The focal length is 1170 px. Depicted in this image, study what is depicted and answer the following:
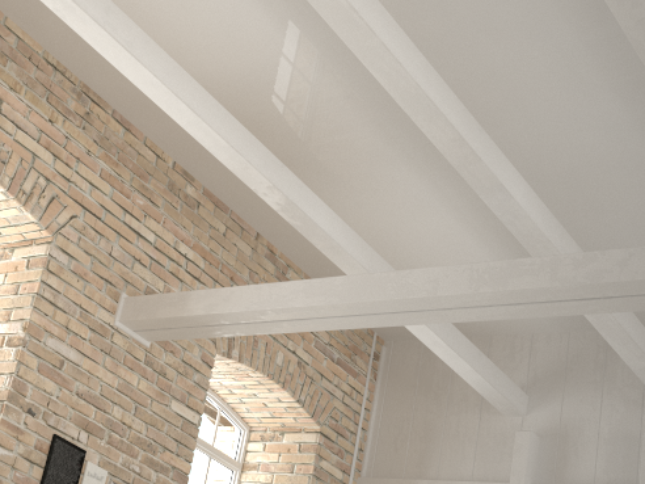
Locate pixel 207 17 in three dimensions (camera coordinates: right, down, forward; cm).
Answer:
(-63, -124, 655)

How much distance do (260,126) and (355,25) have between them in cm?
222

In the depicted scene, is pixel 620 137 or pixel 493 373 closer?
pixel 620 137

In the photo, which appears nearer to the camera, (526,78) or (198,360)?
(526,78)

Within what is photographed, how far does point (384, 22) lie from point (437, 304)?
1.59 meters

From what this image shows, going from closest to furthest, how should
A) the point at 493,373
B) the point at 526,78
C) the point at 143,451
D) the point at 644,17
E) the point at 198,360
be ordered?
the point at 644,17, the point at 526,78, the point at 143,451, the point at 198,360, the point at 493,373

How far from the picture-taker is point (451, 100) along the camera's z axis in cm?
596

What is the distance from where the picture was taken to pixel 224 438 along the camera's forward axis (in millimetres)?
9349

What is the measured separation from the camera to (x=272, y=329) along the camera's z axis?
7.01 m

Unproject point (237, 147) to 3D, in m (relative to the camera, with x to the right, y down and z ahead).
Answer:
(-0.45, -0.51, 6.44)

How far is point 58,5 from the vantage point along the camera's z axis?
5.46 meters

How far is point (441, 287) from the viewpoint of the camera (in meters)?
6.24

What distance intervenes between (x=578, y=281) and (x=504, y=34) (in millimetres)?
1358

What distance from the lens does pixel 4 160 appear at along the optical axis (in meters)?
6.61

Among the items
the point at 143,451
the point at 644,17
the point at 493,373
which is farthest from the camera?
the point at 493,373

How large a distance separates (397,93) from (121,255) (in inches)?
95.7

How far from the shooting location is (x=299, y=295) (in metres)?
6.68

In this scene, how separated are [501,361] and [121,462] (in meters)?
3.54

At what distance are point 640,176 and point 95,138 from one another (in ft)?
10.5

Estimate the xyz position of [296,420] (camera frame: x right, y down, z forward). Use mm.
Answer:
(-194, 1383, 9262)

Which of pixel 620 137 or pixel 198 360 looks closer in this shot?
pixel 620 137

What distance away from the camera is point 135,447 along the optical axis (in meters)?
7.35

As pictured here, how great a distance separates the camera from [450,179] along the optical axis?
25.4 ft
